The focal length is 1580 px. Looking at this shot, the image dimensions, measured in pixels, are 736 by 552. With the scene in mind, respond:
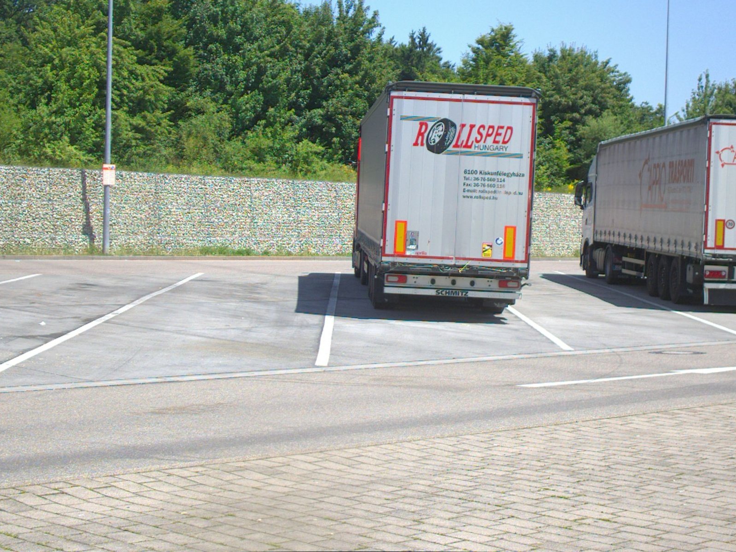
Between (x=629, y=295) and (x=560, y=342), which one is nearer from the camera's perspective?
(x=560, y=342)

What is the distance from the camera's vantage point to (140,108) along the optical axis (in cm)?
5245

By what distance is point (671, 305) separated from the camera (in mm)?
34002

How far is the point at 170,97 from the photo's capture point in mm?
53050

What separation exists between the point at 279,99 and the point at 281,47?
2.30 meters

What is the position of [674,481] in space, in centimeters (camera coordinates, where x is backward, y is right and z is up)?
(-937, 182, -121)

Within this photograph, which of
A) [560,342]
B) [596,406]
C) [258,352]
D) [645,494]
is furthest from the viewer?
[560,342]

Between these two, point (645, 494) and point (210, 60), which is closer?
point (645, 494)

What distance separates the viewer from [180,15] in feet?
183

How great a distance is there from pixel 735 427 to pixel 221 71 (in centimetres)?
4551

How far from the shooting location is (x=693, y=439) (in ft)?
36.8

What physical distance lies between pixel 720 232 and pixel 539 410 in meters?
18.7

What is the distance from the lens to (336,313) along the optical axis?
27.7 m

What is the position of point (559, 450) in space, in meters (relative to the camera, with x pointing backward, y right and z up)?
(-10.51, 1.28, -1.15)

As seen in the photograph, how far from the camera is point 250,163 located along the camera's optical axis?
5579 centimetres

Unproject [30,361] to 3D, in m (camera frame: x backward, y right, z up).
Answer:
(-18.00, -3.86, -0.97)

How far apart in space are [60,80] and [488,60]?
24803 millimetres

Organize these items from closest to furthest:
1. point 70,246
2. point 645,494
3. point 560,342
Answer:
point 645,494 → point 560,342 → point 70,246

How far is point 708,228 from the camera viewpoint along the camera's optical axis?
108ft

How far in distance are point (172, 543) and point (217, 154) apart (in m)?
46.2

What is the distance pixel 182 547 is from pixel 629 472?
3.54m

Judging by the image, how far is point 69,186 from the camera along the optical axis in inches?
1877

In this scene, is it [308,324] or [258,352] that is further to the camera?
[308,324]
